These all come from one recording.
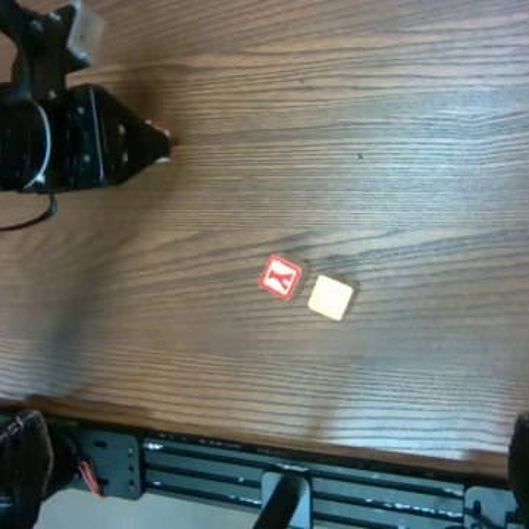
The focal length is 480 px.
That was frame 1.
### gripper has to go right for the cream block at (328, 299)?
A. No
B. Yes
B. Yes

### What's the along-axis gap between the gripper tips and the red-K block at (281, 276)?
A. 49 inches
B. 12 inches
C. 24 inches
B. 12 inches

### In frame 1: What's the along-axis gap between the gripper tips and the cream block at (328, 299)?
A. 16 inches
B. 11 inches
B. 11 inches

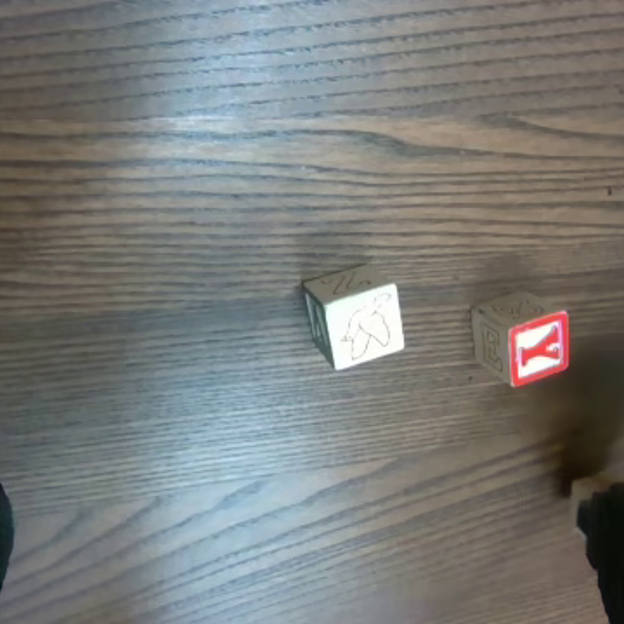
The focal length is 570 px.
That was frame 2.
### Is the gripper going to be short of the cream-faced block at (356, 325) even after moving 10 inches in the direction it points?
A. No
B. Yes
A. No

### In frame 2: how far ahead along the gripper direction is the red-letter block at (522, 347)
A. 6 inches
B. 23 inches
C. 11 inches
A. 6 inches

